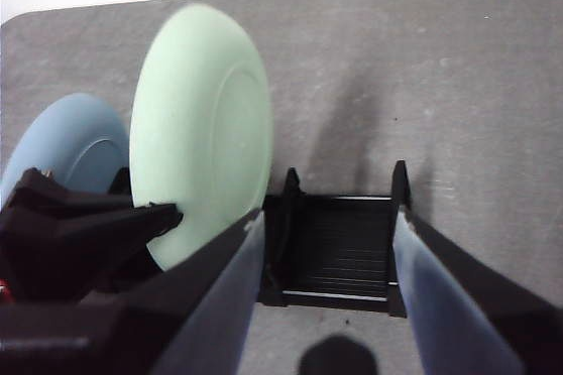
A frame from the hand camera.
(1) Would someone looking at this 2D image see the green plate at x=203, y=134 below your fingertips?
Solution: No.
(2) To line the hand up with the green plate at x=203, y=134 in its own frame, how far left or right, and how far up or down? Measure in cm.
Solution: The gripper should go 8.4cm to the left and 3.7cm down.
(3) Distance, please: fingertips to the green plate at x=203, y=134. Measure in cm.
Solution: The gap is 19.4cm.
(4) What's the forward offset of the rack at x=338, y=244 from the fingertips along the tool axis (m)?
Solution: Looks like 0.285m.
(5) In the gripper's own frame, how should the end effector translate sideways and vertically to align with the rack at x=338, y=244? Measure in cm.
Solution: The in-plane displacement from the gripper axis to the rack at x=338, y=244 amounts to 0.7cm to the right and 20.2cm down.
